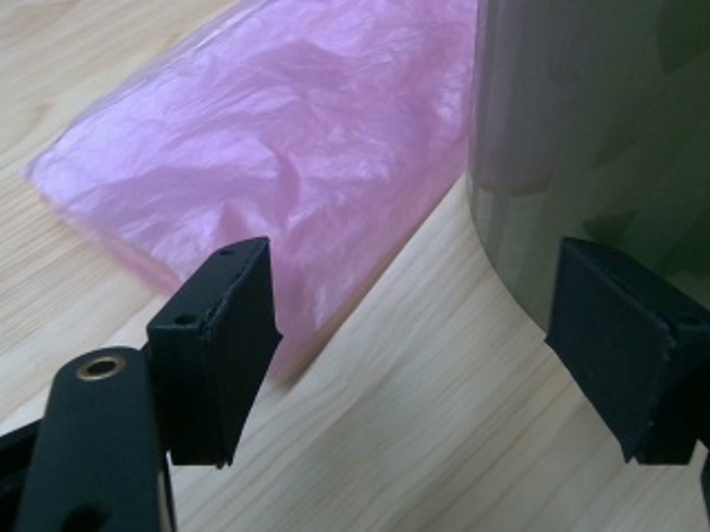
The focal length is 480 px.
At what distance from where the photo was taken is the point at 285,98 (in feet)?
0.596

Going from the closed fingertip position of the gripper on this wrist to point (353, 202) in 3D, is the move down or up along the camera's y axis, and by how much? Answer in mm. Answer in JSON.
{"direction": "up", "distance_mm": 28}

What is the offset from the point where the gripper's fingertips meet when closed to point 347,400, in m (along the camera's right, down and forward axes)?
(-0.017, 0.029, 0.019)

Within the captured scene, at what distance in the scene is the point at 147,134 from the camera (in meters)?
0.180

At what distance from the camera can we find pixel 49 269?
0.161 m

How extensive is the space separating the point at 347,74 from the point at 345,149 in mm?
37

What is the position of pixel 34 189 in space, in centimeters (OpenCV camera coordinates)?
(-11.6, -2.8, 17.9)

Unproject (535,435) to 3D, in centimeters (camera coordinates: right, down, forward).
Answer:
(4.7, 4.4, 12.3)

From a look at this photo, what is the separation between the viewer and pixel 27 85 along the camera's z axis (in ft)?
0.685

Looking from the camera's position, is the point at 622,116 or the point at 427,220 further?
the point at 427,220

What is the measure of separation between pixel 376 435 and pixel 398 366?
2.0 centimetres

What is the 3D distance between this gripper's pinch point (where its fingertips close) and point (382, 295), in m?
0.035

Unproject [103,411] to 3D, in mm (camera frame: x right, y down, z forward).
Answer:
(-31, 18, 62)

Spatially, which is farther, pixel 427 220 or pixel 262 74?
pixel 262 74

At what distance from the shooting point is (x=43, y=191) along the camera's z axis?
176mm

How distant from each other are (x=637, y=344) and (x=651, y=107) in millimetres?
37

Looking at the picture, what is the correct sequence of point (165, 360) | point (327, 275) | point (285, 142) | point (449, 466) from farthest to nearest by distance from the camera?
point (285, 142) > point (327, 275) > point (449, 466) > point (165, 360)

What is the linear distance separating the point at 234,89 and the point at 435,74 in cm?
7.7

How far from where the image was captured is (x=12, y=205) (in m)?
0.175

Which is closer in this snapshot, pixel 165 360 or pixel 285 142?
pixel 165 360

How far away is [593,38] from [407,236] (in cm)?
9.0

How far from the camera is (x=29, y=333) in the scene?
0.489 ft

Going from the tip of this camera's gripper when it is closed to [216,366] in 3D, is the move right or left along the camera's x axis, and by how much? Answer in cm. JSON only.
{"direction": "left", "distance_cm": 3.6}

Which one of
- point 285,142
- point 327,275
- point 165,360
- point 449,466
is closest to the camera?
point 165,360

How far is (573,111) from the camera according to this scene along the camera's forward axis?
0.077 metres

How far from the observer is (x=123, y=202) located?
0.544ft
